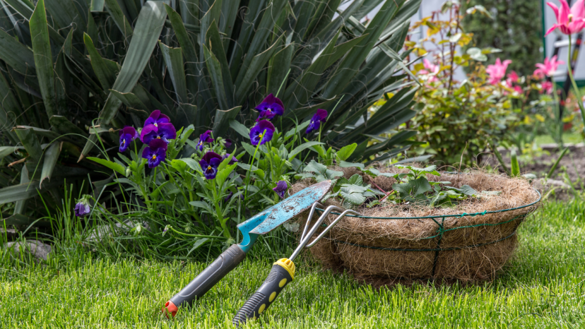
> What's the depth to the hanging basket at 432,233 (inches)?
28.7 inches
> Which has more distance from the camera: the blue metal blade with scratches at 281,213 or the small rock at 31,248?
The small rock
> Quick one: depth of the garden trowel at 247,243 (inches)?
28.4 inches
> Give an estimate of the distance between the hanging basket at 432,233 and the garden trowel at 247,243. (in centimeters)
25.2 centimeters
